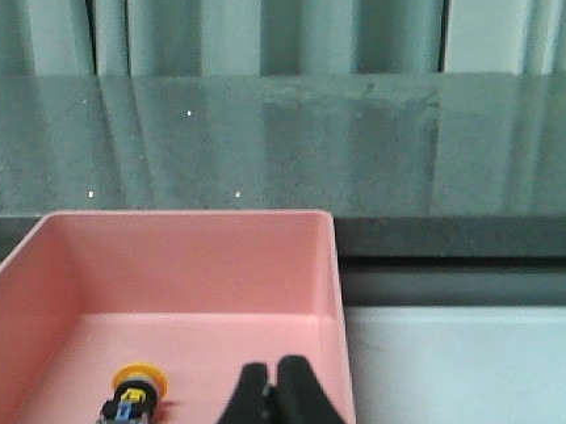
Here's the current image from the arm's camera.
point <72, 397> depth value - 47.2 cm
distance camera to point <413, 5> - 113.6 cm
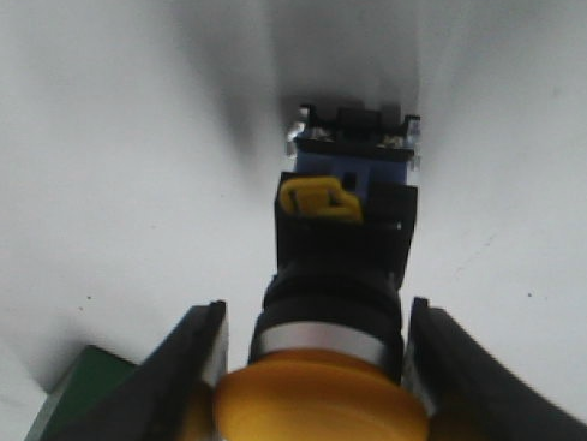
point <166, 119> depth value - 15.4 cm
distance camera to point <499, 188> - 14.9 cm
